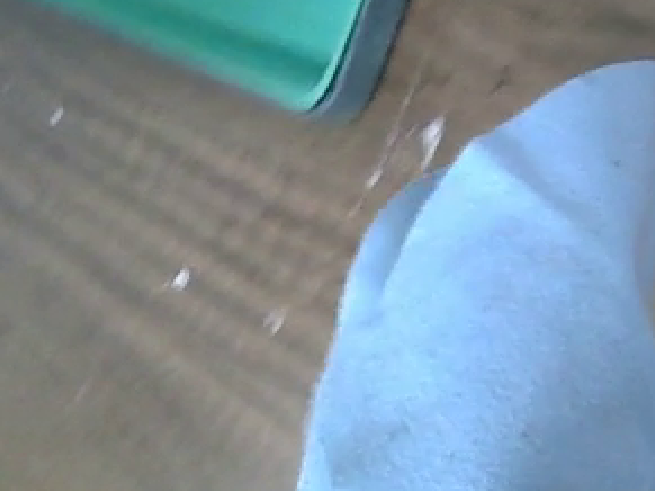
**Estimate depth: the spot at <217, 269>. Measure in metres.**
It's roughly 0.245 m from the lens.

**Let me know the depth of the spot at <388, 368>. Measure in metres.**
0.107 m, roughly.

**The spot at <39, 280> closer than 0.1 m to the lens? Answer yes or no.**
no

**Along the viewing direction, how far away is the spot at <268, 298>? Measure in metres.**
The spot at <268, 298> sits about 0.236 m away.

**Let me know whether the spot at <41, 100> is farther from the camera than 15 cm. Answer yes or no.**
yes

